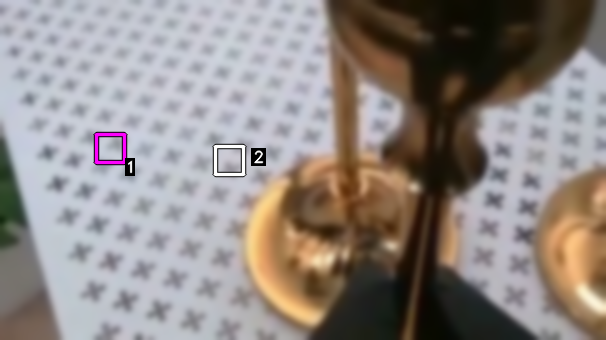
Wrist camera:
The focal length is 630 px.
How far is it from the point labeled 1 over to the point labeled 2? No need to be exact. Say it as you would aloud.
Five centimetres.
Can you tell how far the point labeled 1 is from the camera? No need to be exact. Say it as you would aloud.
Twenty-four centimetres.
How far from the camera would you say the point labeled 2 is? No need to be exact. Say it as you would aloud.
Twenty-three centimetres.
